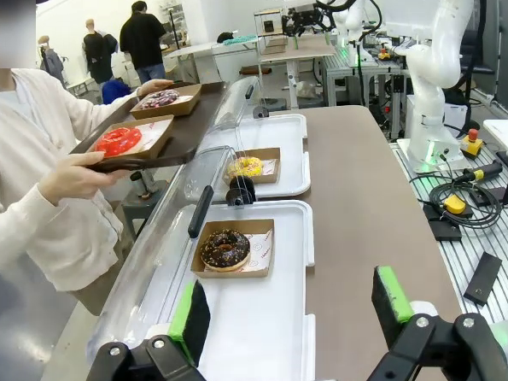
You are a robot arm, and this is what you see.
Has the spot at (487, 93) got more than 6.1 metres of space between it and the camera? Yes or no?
No
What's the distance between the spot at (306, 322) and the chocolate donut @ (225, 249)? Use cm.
20.8 centimetres
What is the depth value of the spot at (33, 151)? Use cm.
50.6 centimetres
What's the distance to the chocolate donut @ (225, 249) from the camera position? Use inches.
22.1 inches
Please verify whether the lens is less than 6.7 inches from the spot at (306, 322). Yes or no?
No
